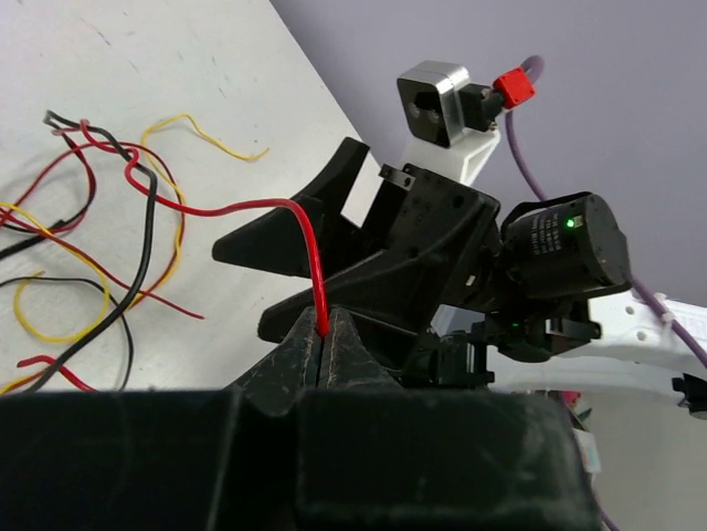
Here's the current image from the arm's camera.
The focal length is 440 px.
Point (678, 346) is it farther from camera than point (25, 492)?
Yes
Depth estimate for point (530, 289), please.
Around 27.8 cm.
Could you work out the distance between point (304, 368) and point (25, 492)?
I get 6.3 cm.
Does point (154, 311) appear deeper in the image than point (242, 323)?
No
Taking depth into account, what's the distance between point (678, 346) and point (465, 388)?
That's roughly 23.3 cm.
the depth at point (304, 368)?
It's 9.2 cm away.
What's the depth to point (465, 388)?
Estimated at 52.9 cm.
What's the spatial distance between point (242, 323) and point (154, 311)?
They're about 9.7 cm apart.
